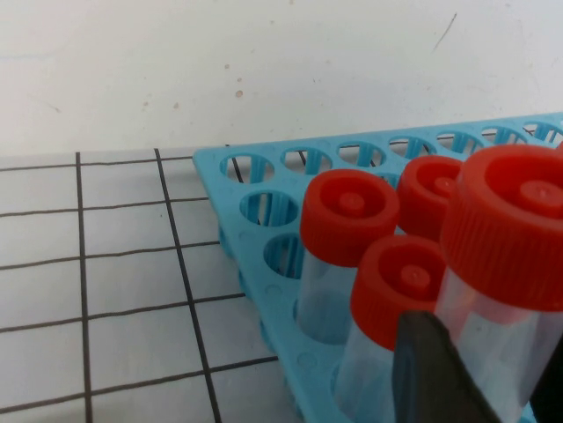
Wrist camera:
Quick sanity check: the spot at (62, 76) more than 51 cm out from the camera? Answer in JSON.
=> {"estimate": false}
How far into the scene is the racked tubes at pixel (347, 239), counting from the camera? [cm] Answer in JSON.
=> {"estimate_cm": 16.0}
Seen from the camera, which is farther off, the spot at (114, 270) or the spot at (395, 247)? Answer in JSON.
=> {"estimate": "spot at (114, 270)"}
How far is the racked tubes at pixel (347, 239) to the spot at (467, 84)? [cm] Answer in JSON.
=> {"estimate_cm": 31.4}
Find the distance between the spot at (344, 36) and the camera. [cm] Answer in JSON.
=> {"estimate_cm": 37.4}
